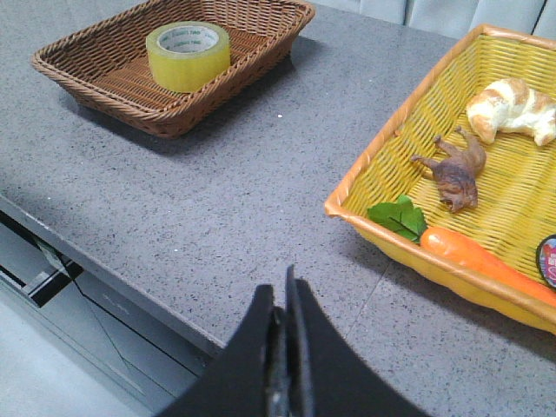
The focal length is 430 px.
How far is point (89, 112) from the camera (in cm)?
57.0
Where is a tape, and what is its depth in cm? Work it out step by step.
Location: (188, 52)
Edges: (148, 58), (229, 54)
Span in the image = √((229 - 148)² + (58 - 54)²) = 81 px
Actual span ≈ 10.5 cm
Distance = focal length · actual span / span in the image = 430 · 10.5 / 81 = 55.7 cm
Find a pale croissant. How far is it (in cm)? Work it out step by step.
Location: (508, 106)
Edges: (511, 78), (511, 131)
Span in the image = 131 - 78 = 53 px
Actual span ≈ 6.0 cm
Distance = focal length · actual span / span in the image = 430 · 6.0 / 53 = 48.7 cm
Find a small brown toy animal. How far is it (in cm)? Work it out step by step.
Location: (454, 174)
Edges: (435, 136), (477, 195)
Span in the image = √((477 - 435)² + (195 - 136)²) = 72 px
Actual span ≈ 7.2 cm
Distance = focal length · actual span / span in the image = 430 · 7.2 / 72 = 43.0 cm
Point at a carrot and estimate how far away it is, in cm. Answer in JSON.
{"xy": [446, 243], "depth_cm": 35.5}
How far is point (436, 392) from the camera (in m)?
0.317
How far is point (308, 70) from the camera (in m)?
0.642
